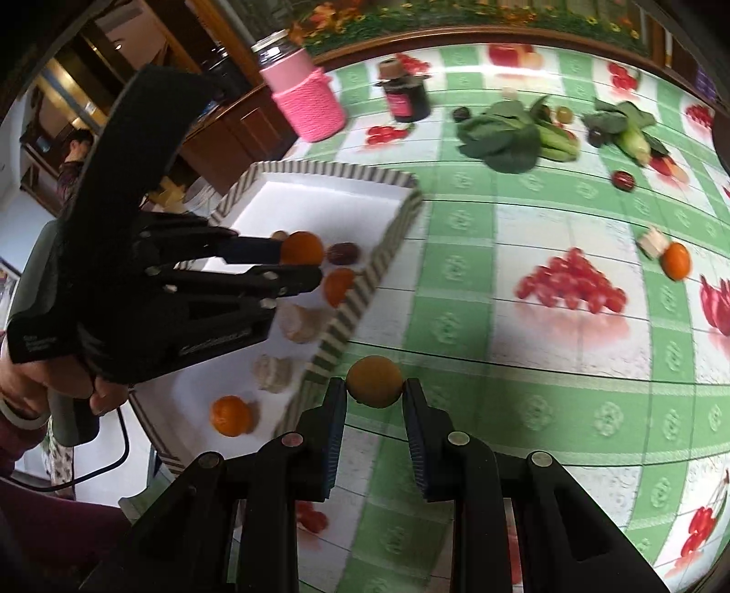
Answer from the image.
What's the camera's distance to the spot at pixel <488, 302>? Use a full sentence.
The distance between the lens and the spot at pixel <488, 302> is 0.188m.
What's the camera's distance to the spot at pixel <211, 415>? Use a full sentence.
The distance between the lens and the spot at pixel <211, 415> is 0.186m.
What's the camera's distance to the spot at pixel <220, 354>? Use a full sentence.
The distance between the lens and the spot at pixel <220, 354> is 0.101m.
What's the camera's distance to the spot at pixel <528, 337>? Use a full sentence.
The distance between the lens and the spot at pixel <528, 337> is 0.170m.
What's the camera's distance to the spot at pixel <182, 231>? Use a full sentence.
The distance between the lens and the spot at pixel <182, 231> is 0.132m.
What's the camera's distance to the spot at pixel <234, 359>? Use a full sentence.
The distance between the lens and the spot at pixel <234, 359> is 0.236m.
